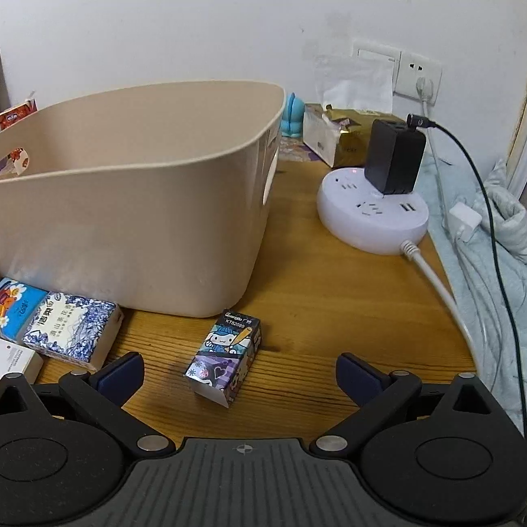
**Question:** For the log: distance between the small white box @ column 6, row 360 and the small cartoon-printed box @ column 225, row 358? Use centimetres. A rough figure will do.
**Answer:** about 16 cm

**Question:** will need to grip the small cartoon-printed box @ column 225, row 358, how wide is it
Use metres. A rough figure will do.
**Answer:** about 0.03 m

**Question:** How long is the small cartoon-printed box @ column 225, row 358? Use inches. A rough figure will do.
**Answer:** about 2 in

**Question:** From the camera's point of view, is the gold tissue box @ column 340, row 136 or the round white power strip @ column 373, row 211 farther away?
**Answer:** the gold tissue box

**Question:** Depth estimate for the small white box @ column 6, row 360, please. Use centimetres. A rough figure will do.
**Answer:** about 16 cm

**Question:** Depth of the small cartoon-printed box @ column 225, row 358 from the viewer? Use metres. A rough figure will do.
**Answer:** about 0.16 m

